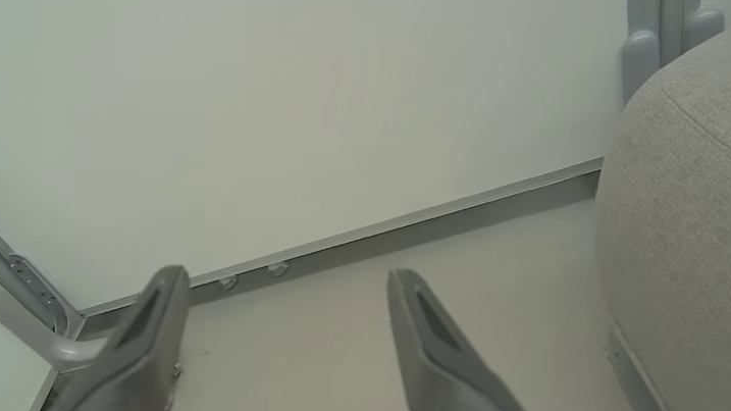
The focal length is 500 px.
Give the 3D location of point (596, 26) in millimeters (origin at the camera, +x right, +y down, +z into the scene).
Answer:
(250, -195, 612)

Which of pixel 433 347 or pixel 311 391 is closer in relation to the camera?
pixel 433 347

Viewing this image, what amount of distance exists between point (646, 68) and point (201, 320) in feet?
2.295

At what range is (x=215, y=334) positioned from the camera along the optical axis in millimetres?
761

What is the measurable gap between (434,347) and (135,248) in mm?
742

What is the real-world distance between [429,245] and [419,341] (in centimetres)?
69.0

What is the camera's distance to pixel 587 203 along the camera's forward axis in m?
0.746

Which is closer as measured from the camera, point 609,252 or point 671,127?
point 671,127

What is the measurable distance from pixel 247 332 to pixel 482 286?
348mm

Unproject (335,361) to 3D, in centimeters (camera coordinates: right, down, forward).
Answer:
(-3.8, 20.8, 65.3)

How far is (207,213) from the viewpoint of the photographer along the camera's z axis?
0.708 m

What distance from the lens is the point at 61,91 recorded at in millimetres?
584

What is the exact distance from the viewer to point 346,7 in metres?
0.574

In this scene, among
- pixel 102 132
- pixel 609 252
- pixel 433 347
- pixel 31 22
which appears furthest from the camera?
pixel 102 132

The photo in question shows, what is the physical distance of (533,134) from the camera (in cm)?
67.9

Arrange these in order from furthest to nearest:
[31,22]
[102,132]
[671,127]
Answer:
[102,132] > [31,22] > [671,127]

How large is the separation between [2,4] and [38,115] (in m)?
0.140

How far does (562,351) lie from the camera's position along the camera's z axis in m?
0.581

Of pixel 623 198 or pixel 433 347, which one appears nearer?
pixel 433 347

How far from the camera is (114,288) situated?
77.4cm

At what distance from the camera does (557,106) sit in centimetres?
66.2

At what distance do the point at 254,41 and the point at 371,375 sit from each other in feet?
1.409

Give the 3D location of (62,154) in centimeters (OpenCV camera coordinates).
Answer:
(-41.5, -7.3, 63.2)
